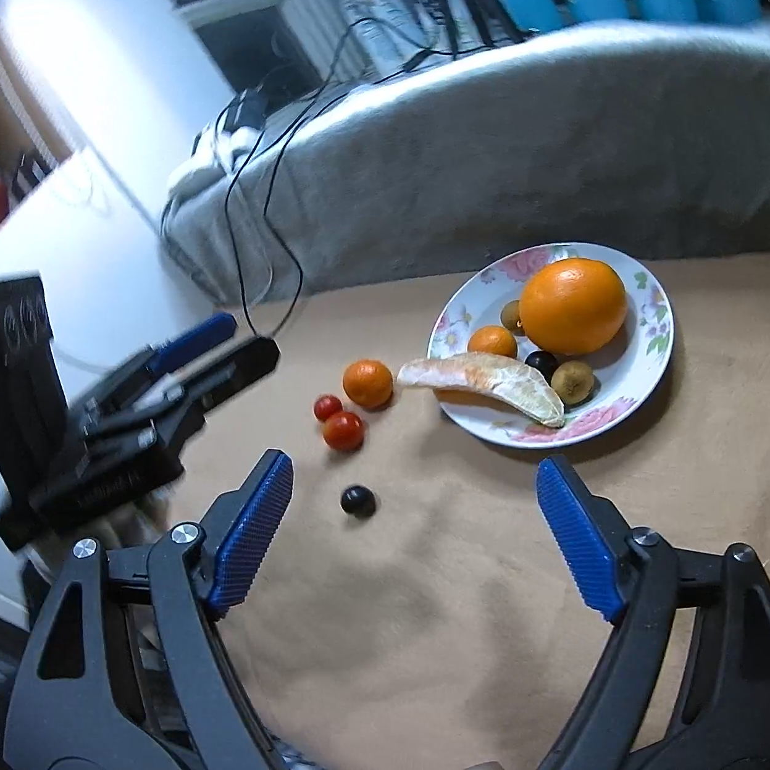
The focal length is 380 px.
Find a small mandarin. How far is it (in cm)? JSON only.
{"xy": [491, 342], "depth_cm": 26.2}
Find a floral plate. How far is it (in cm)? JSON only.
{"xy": [650, 361], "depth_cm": 20.0}
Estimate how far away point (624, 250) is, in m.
0.29
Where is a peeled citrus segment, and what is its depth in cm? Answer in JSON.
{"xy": [482, 380], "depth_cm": 23.2}
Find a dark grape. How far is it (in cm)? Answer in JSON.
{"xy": [358, 501], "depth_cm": 24.6}
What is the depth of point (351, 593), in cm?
21.6
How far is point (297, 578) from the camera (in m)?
0.24
